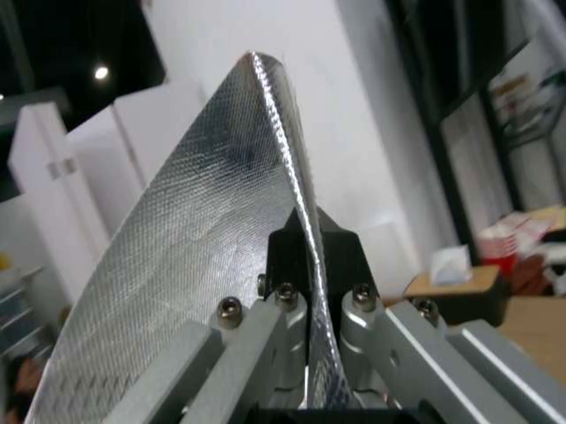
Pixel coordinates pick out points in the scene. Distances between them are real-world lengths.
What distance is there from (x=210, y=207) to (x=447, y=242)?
3.086 feet

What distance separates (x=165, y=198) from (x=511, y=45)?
1135 mm

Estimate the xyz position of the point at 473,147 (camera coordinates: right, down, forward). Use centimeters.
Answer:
(70.0, -18.8, 104.5)

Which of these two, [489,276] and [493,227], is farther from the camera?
[493,227]

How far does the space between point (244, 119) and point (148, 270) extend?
0.084 metres

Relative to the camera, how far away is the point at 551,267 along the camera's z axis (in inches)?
33.24

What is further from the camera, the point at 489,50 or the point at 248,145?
the point at 489,50

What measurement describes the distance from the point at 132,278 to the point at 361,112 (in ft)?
2.656

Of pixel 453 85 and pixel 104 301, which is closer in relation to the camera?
pixel 104 301

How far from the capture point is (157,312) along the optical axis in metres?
0.164

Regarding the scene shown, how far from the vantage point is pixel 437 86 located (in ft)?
2.553

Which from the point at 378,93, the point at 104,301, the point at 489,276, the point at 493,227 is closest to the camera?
the point at 104,301

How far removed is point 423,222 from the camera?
2.841 feet

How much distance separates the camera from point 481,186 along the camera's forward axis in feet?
3.441

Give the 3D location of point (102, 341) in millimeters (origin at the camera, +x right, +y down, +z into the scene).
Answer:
(-98, 52, 156)

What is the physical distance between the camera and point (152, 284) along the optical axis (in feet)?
0.538

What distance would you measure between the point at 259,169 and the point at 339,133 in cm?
82.5

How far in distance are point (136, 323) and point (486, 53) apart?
105.1cm

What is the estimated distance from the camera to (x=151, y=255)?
0.164 m

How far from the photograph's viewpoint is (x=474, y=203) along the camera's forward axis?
1.013m

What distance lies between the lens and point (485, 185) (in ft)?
3.487

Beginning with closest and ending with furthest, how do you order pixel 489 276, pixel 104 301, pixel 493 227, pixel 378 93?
pixel 104 301 < pixel 489 276 < pixel 378 93 < pixel 493 227

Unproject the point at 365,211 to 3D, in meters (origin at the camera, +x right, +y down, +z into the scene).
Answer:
(0.275, -0.009, 0.959)
